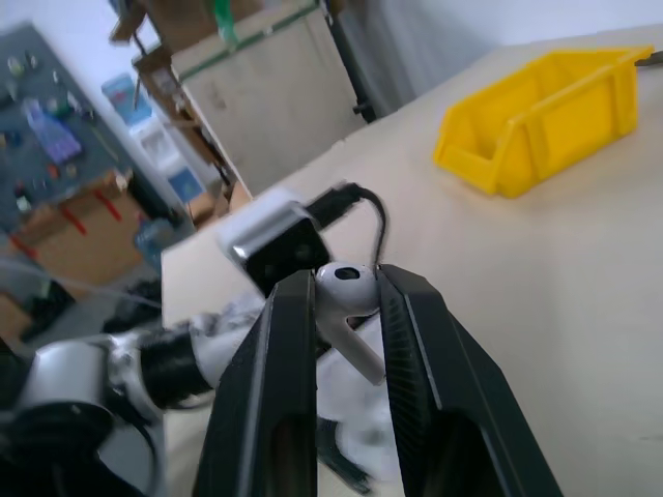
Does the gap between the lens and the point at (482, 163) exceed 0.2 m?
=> yes
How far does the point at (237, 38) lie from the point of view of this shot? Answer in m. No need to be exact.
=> 0.96 m
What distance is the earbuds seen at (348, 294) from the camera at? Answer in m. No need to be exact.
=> 0.10 m
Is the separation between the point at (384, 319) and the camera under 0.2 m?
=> yes
